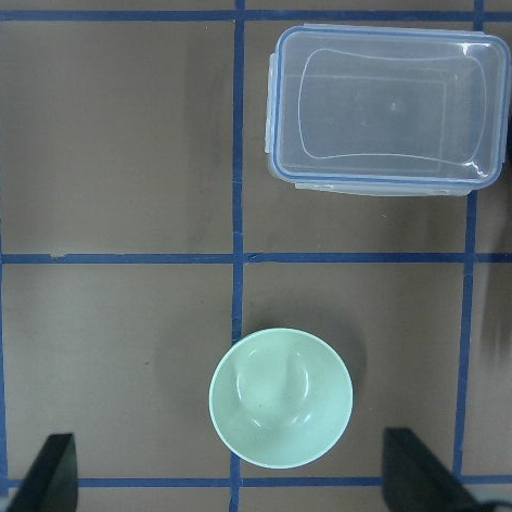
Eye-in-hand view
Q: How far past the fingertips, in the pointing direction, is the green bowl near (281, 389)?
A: Roughly 13.9 inches ahead of the tips.
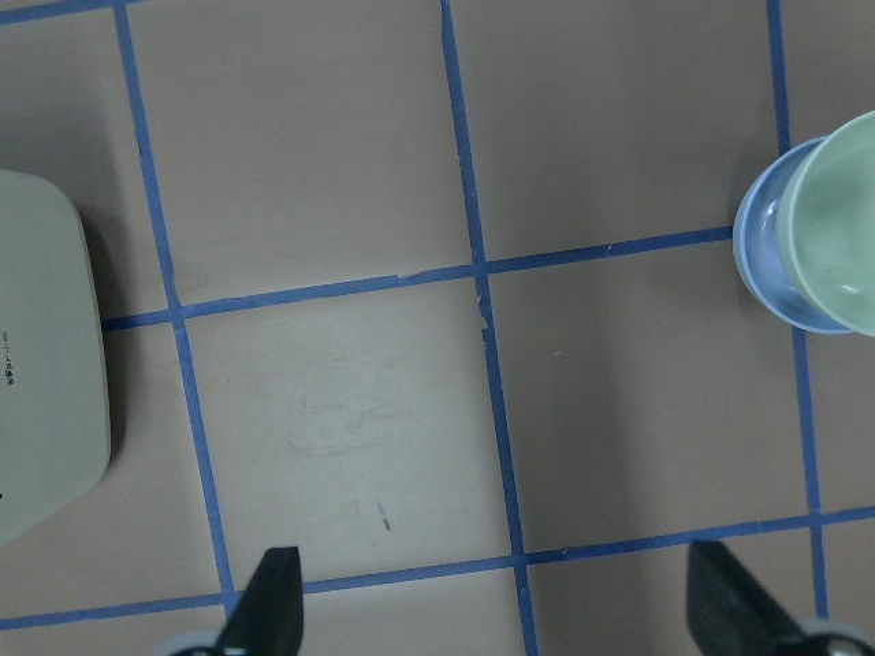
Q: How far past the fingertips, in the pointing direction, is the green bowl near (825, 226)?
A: Roughly 10.7 inches ahead of the tips.
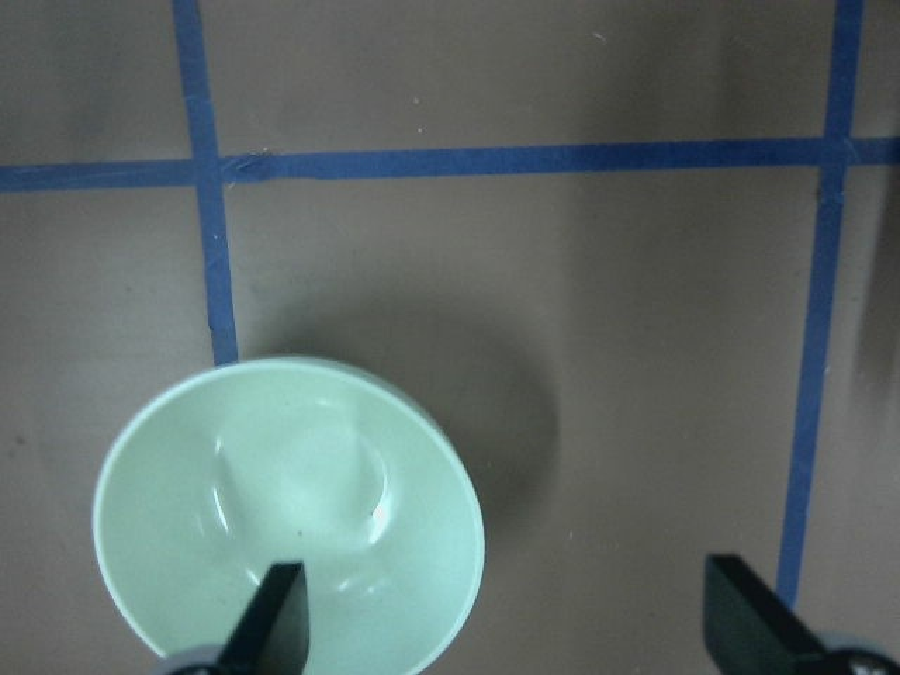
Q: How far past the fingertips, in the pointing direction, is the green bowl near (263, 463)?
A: Roughly 4.4 inches ahead of the tips.
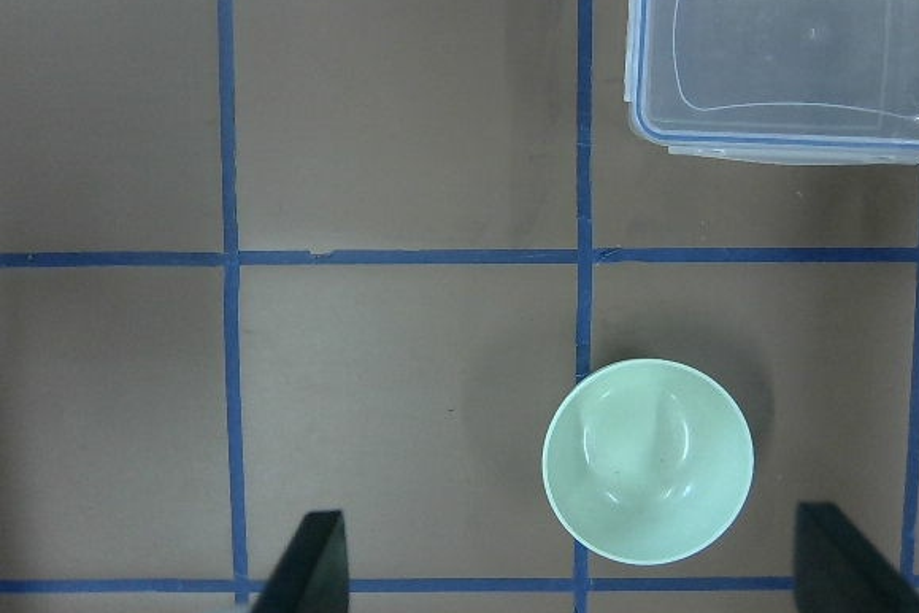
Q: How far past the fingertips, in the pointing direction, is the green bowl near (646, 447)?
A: Roughly 13.9 inches ahead of the tips.
